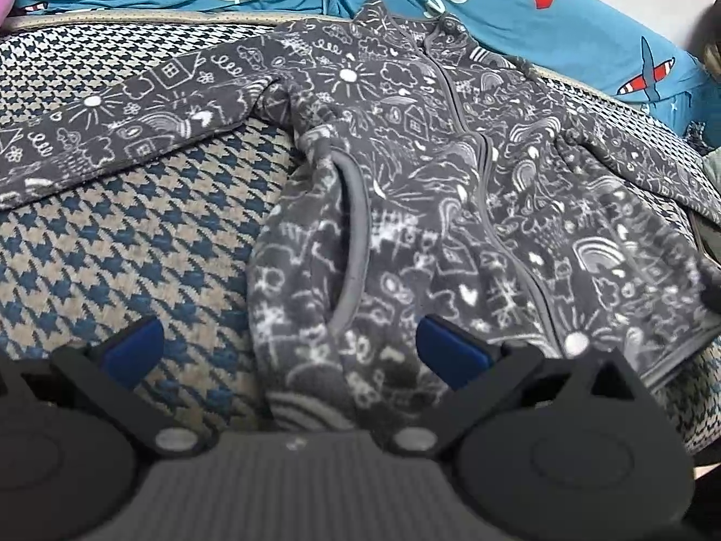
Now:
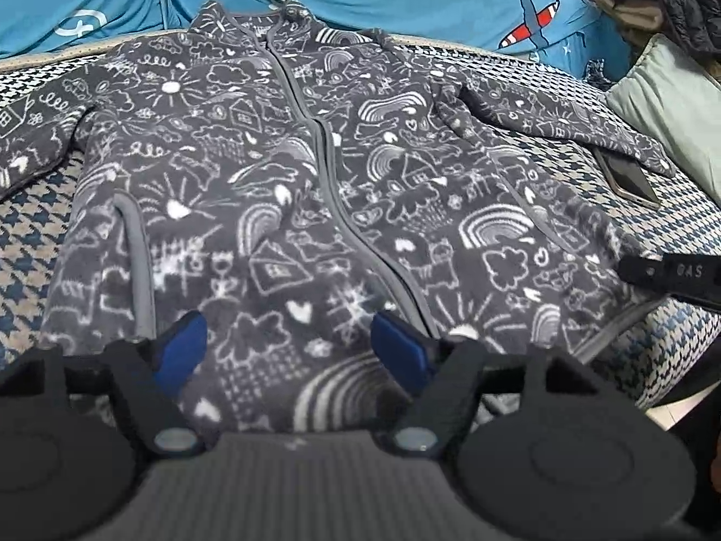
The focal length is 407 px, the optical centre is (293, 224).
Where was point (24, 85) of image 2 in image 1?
[181, 40]
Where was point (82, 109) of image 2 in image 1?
[269, 78]
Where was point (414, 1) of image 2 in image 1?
[552, 35]
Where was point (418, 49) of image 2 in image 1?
[550, 82]
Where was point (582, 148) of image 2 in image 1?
[680, 210]
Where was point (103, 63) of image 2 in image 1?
[279, 39]
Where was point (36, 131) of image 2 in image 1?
[215, 90]
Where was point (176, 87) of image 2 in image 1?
[353, 76]
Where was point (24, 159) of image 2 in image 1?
[207, 113]
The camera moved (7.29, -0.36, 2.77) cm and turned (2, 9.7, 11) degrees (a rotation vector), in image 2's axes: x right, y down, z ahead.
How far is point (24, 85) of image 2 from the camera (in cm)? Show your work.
In image 1: (181, 40)
Lens distortion: too large to triangulate
Estimated depth ~ 36.7 cm
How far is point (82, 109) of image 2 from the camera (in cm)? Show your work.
In image 1: (269, 78)
Lens distortion: too large to triangulate
Estimated depth ~ 27.3 cm
